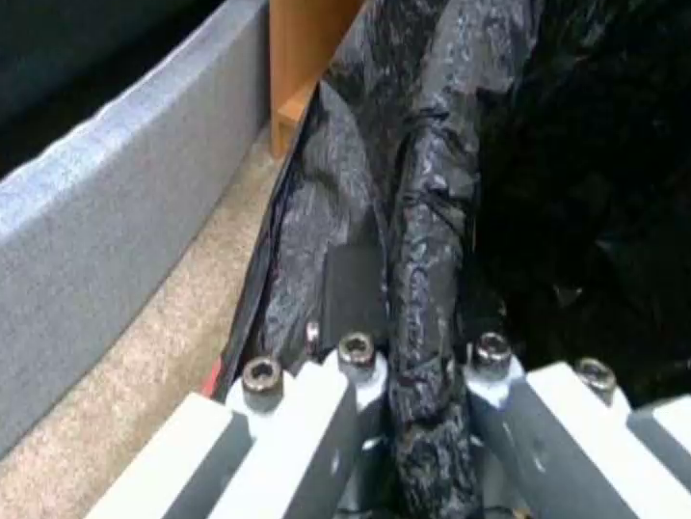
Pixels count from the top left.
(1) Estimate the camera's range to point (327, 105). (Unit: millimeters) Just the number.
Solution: 145
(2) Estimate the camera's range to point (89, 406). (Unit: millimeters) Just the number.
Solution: 488
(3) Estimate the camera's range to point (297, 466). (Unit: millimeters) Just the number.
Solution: 72
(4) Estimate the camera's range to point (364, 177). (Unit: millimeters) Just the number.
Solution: 132
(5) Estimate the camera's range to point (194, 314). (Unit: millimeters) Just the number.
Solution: 565
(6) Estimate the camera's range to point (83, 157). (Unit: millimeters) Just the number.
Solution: 439
